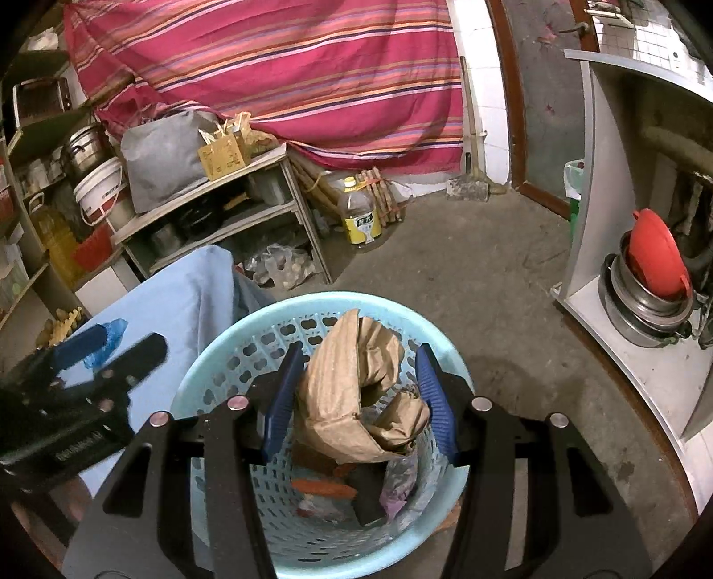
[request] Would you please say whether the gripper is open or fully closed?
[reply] Partly open, around a brown item
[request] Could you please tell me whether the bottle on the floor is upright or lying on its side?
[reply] The bottle on the floor is standing upright.
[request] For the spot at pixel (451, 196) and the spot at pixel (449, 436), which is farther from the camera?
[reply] spot at pixel (451, 196)
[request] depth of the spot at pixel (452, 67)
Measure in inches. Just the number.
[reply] 41.1
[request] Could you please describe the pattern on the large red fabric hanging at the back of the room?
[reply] It has multicoloured stripes running across it.
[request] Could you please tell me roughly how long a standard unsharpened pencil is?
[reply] About 19 centimetres
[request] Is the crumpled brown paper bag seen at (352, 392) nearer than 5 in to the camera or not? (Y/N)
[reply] Y
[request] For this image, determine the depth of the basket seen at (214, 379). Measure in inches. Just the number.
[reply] 9.5
